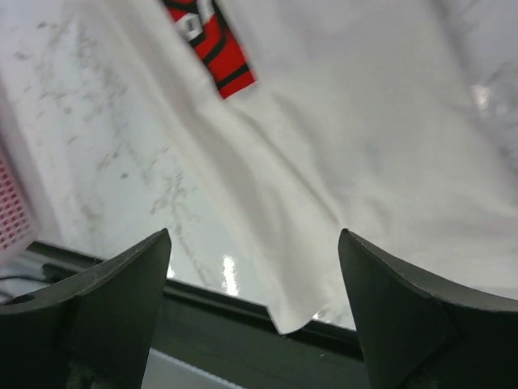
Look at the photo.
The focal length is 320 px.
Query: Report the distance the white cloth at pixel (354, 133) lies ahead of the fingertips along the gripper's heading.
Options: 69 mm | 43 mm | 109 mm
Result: 109 mm
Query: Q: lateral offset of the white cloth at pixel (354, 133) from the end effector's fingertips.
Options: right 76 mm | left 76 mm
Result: right 76 mm
